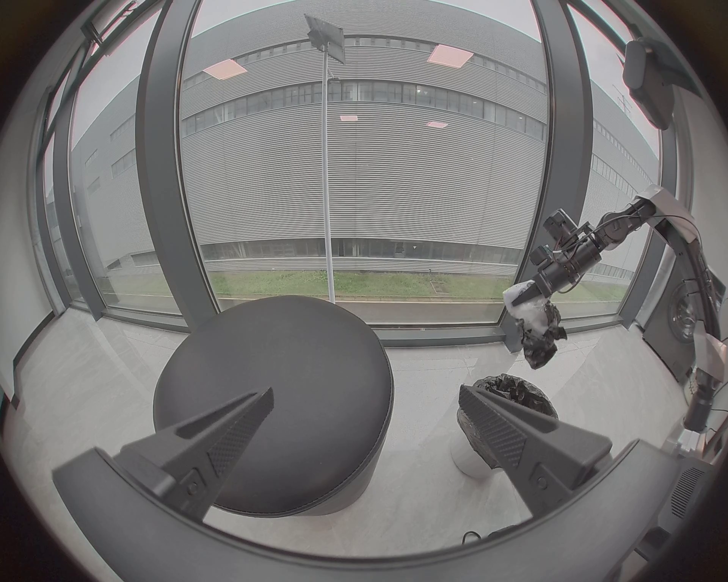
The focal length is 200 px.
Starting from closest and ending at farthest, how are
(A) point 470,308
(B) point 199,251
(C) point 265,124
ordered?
(C) point 265,124 < (B) point 199,251 < (A) point 470,308

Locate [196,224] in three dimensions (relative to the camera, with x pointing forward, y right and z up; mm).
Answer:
(603, -666, 264)

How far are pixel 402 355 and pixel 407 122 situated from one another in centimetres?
83.5

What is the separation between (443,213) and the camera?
2.060 feet

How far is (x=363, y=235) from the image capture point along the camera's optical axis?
2.201 ft

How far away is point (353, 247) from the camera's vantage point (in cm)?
69.6

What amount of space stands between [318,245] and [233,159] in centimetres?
43.1

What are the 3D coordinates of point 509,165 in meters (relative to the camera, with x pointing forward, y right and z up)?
(0.521, 0.499, 0.442)

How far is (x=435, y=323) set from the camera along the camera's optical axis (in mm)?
879

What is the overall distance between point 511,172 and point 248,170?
903mm

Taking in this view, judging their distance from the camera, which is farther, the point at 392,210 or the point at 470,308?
the point at 470,308

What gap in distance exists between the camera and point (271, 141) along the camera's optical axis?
1.598ft

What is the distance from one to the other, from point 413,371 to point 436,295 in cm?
32.3

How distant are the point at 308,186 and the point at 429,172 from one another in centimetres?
38.9

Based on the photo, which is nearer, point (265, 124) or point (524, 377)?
point (265, 124)

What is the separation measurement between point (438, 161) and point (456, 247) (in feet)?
1.030

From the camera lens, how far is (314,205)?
0.606m

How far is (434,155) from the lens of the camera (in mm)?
528

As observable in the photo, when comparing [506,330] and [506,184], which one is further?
[506,330]

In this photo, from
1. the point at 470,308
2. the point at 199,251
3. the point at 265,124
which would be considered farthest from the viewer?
the point at 470,308

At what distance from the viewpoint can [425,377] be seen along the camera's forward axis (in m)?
0.690

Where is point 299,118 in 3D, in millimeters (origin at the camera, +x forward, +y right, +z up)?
(457, -202, 524)

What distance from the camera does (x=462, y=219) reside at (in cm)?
63.7
